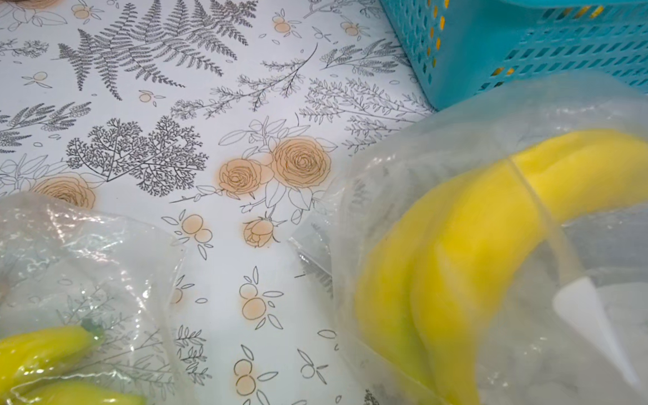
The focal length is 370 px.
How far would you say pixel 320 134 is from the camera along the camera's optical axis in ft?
0.878

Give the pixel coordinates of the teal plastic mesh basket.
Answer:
(567, 35)

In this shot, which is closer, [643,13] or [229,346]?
[229,346]

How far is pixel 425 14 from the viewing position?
265 millimetres

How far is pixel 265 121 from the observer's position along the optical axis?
0.267 metres

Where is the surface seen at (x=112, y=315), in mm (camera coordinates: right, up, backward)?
(-109, -55, -181)

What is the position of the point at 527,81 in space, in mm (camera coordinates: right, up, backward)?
(115, 63, -233)

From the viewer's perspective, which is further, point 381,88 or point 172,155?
point 381,88

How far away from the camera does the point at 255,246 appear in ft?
0.703

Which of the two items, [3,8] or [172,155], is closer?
[172,155]

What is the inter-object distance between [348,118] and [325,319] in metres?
0.141

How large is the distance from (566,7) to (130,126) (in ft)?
0.817

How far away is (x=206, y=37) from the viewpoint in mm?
303

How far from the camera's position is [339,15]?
0.342m

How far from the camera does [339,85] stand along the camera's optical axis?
29.6cm

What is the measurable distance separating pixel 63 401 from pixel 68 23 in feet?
0.890

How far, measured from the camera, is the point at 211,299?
0.193 m

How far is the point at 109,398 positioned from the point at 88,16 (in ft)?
0.902
